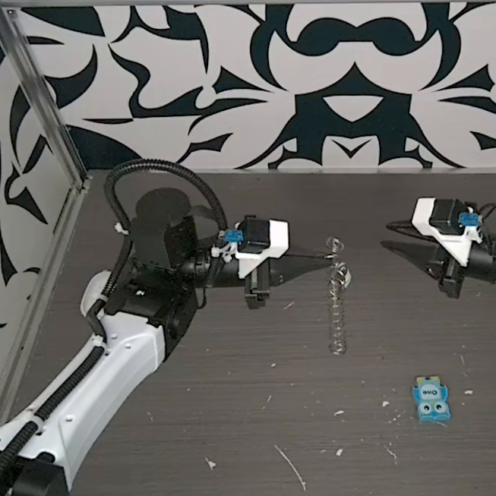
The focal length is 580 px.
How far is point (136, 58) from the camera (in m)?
1.055
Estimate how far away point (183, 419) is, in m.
0.894
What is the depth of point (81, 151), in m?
1.222
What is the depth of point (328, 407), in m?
0.908
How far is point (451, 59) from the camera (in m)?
1.075
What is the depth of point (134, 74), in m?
1.084
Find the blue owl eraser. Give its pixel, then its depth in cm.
(433, 399), 89.9 cm
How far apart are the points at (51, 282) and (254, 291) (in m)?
0.635
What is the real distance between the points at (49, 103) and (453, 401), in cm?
92.1
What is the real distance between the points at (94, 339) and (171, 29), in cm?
65.6
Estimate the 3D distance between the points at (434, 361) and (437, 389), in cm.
5.8
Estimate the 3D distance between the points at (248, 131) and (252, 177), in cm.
10.6
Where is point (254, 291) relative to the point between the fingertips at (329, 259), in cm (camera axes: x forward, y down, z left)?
-5.1, 3.3, 8.3
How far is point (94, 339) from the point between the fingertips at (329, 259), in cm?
27.4
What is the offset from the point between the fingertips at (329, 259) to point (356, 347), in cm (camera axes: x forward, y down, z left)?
28.3, 16.3, -4.7
